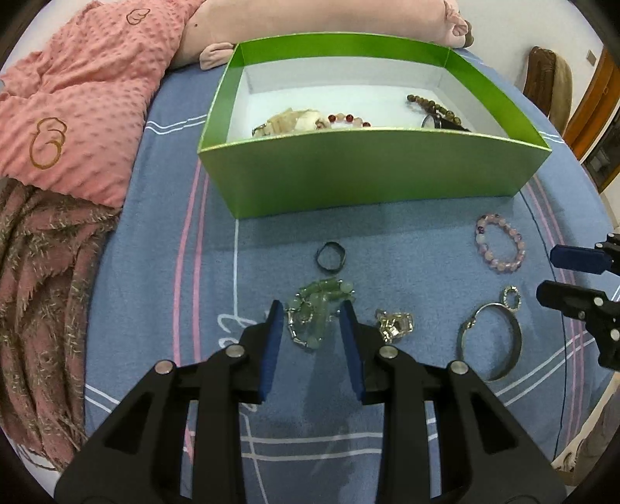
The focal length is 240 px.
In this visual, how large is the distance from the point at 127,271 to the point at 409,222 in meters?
0.229

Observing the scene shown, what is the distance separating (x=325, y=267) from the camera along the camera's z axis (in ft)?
0.507

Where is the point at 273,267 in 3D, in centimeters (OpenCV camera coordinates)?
(-2.4, 1.3, 15.6)

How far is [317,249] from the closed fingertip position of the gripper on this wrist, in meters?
0.045

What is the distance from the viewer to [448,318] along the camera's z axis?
13.5cm

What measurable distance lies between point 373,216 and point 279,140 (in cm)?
9.1

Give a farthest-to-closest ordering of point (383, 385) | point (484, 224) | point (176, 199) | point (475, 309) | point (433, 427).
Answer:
point (176, 199), point (484, 224), point (475, 309), point (433, 427), point (383, 385)

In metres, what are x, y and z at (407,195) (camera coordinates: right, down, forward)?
(0.074, -0.038, 0.166)

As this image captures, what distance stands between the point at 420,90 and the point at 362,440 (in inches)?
14.80

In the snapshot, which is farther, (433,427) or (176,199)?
(176,199)

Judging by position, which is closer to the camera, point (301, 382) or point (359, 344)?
point (359, 344)

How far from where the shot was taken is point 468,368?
0.062 metres

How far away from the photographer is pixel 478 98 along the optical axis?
0.607 feet

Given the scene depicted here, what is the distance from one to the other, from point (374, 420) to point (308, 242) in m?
0.124

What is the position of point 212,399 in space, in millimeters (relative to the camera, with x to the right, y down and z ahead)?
(-27, 43, 53)

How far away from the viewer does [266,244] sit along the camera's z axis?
0.163 metres

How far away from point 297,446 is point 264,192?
16.1cm

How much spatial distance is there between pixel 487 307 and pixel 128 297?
27.6 centimetres

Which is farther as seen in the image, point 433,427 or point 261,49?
point 261,49

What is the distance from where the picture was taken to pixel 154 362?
0.127m

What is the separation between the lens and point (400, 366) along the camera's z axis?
69 millimetres

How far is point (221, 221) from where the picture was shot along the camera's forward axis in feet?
0.566

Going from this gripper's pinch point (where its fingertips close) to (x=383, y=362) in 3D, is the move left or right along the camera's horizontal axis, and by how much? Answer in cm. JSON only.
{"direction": "right", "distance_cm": 2.6}

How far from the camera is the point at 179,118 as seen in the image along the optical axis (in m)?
0.242

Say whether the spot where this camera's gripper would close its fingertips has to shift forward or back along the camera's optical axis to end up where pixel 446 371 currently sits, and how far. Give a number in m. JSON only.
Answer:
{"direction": "back", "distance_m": 0.065}

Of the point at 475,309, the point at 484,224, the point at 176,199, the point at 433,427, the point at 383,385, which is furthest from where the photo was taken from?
the point at 176,199

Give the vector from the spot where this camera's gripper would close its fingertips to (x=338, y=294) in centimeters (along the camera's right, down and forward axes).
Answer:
(1.8, -0.6, 1.3)
